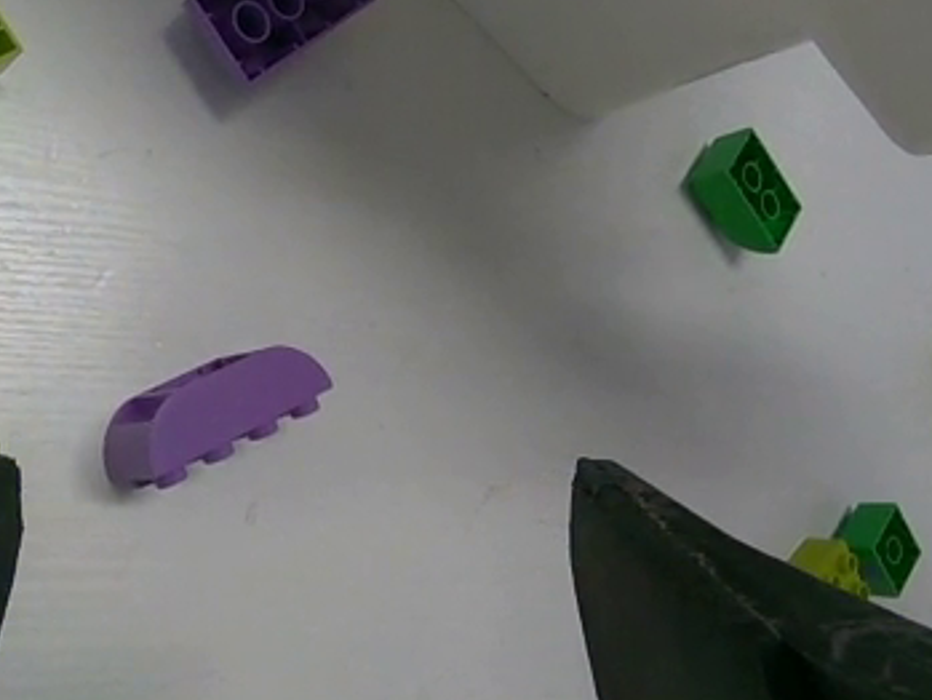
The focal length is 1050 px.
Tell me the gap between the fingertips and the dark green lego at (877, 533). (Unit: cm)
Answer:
42.9 cm
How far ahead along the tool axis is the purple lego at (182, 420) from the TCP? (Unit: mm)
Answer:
85 mm
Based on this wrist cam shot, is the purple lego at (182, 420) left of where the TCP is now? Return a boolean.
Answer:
True
